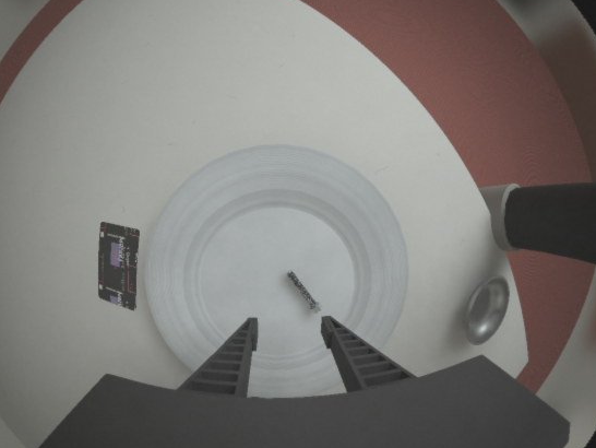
Operator: I'm trying to figure out if the bowl at (486, 309) or the plate at (250, 254) is closer to the camera. Which? Reply in plain English.
Robot: The nearer one is the plate.
Operator: Would the spot at (251, 38) be more than 10 centimetres from the camera in this shot?
Robot: Yes.
Operator: farther from camera: the bolt at (306, 294) than the spot at (479, 84)?
Robot: No.
Operator: Does the card at (118, 264) fall at a range of less than 11 centimetres from the camera?
Robot: No.
Operator: How much farther than the spot at (369, 141) is the spot at (464, 122) from the camera in cm? A rough figure will do. Reply in plain English.
Robot: That's about 93 centimetres.
Operator: How far away does the spot at (56, 333) sit from the point where this was shot in cm? A rough figure will do. Reply in plain English.
Robot: Roughly 17 centimetres from the viewpoint.
